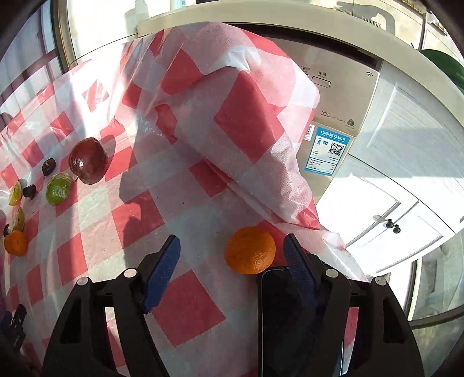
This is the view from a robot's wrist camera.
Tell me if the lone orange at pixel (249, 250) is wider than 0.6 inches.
yep
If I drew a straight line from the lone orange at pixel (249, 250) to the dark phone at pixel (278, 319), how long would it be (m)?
Just about 0.063 metres.
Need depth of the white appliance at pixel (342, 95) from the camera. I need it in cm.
21.6 centimetres from the camera.
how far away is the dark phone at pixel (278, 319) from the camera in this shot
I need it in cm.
Close to 11.3 centimetres.
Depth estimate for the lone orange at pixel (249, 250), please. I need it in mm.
The lone orange at pixel (249, 250) sits about 131 millimetres away.
